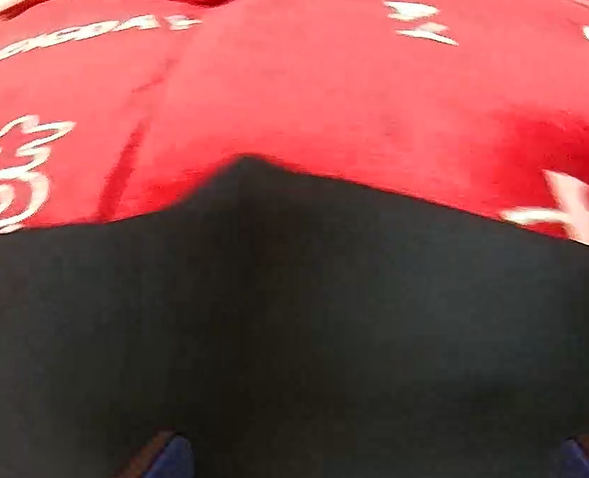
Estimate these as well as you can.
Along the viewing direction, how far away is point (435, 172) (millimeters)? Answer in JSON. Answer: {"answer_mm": 209}
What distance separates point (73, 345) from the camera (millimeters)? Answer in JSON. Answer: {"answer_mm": 165}
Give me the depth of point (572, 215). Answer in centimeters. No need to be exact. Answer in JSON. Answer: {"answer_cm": 19}
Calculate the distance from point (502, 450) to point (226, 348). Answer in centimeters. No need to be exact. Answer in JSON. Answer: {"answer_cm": 11}
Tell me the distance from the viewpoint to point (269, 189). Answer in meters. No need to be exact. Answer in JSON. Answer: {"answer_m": 0.18}
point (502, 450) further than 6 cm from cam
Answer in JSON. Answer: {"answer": true}
